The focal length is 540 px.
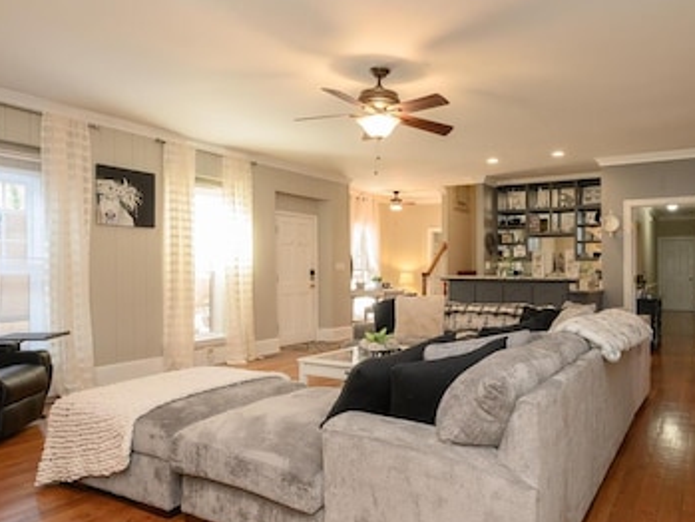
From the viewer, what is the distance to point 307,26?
10.4ft

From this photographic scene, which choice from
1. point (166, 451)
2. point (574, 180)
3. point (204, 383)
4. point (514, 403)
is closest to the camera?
point (514, 403)

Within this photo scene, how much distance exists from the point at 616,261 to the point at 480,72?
12.9 feet

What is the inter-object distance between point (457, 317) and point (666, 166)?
3306 millimetres

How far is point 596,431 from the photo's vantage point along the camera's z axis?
94.1 inches

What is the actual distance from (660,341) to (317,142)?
17.6 ft

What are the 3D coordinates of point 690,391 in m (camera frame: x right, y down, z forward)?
(3.10, 1.18, 4.41)

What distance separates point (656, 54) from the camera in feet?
10.7

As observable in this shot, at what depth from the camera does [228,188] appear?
22.0ft

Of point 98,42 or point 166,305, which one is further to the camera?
point 166,305

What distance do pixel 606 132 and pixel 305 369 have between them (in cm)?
384

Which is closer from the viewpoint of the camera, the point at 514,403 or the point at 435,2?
the point at 514,403

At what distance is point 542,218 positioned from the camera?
8.24 metres

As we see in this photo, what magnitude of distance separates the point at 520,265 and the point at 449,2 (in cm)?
611

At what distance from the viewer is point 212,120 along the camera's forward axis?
543 centimetres

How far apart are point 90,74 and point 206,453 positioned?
3.17m

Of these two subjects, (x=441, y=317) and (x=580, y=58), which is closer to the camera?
(x=580, y=58)

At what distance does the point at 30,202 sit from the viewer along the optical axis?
205 inches

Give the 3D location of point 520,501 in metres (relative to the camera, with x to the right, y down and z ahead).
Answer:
(0.54, 0.74, 1.59)

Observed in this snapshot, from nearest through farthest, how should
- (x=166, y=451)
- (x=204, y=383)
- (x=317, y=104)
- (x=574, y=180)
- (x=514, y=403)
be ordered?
(x=514, y=403)
(x=166, y=451)
(x=204, y=383)
(x=317, y=104)
(x=574, y=180)

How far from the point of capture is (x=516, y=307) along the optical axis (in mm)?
5331

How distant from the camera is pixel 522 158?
6660 millimetres

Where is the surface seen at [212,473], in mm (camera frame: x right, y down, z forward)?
(-533, 877, 2338)
